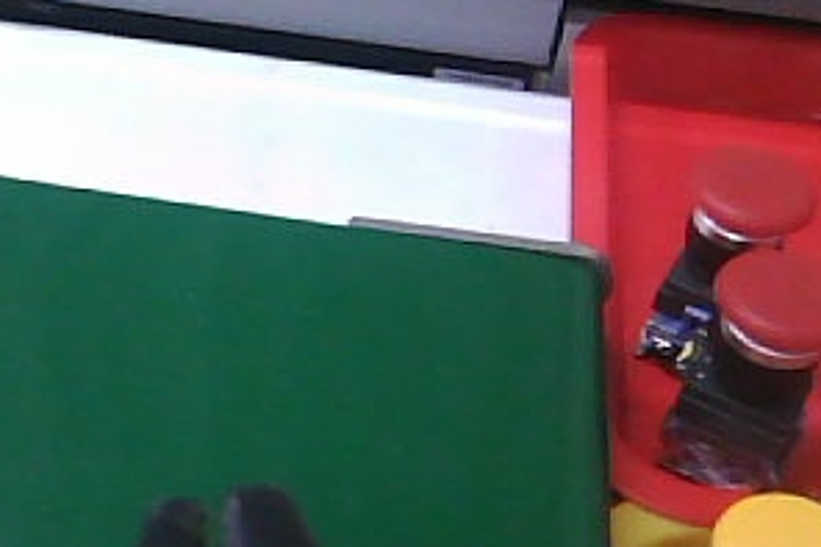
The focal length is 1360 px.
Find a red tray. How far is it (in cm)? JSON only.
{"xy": [667, 87], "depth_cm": 56.7}
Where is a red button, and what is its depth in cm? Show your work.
Pixel: (753, 192)
Edge pixels: (694, 194), (814, 194)
Span in the image = 814 - 694 = 120 px
Real span ≈ 3.5 cm
Distance = focal length × real span / span in the image = 1360 × 3.5 / 120 = 39.7 cm
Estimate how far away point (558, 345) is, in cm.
38.3
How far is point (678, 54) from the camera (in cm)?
55.7
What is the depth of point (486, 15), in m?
0.57
